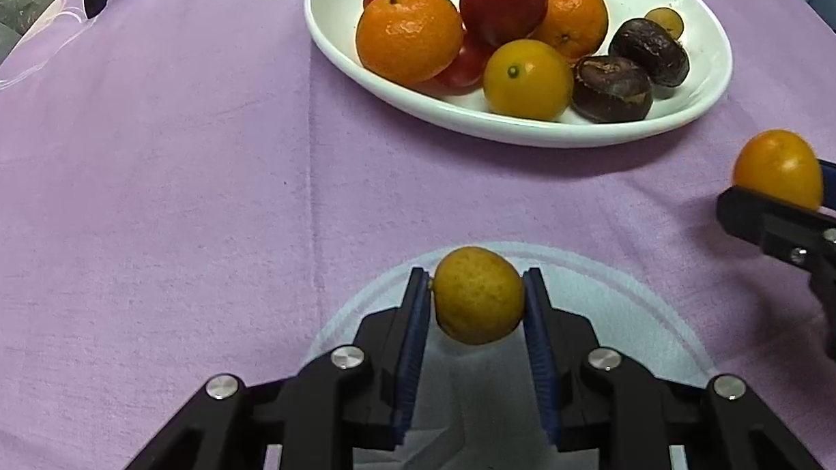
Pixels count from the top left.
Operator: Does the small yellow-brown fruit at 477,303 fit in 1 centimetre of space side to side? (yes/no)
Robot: no
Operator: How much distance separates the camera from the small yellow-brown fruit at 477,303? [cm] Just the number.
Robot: 10.5
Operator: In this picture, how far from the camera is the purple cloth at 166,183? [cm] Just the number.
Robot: 16.0
